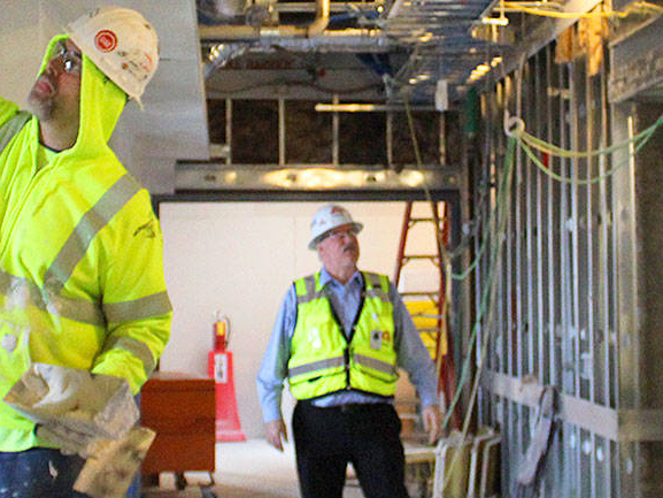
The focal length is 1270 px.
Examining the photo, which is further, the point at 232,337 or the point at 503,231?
the point at 232,337

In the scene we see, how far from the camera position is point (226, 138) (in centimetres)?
986

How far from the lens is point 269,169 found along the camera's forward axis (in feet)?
32.0

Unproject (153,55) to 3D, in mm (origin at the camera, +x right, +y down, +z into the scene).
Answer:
(-394, -431, 2906)

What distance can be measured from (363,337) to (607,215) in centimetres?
132

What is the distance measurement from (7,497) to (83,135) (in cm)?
76

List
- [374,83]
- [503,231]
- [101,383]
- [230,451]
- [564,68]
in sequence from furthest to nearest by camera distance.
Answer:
[230,451]
[374,83]
[503,231]
[564,68]
[101,383]

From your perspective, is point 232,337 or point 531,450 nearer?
point 531,450

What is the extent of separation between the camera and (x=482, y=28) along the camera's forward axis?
22.1ft

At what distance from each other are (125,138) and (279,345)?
1.95 metres

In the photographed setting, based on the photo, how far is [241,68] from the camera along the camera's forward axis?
9860 mm

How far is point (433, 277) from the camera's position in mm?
12910

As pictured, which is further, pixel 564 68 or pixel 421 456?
pixel 421 456

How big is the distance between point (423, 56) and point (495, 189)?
1.26 metres

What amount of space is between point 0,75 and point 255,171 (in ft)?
19.8

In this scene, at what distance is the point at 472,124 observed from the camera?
8.62 metres

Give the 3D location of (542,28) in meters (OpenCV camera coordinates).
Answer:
(1.09, -1.14, 6.52)

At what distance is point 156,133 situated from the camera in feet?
25.1

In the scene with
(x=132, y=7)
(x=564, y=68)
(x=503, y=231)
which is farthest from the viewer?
(x=503, y=231)

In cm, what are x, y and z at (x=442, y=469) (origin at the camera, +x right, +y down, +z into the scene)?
(69, 136, 781)

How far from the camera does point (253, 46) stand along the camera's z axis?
278 inches

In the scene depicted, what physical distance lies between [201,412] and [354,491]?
163 cm

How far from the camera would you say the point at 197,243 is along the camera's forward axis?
13.7 meters
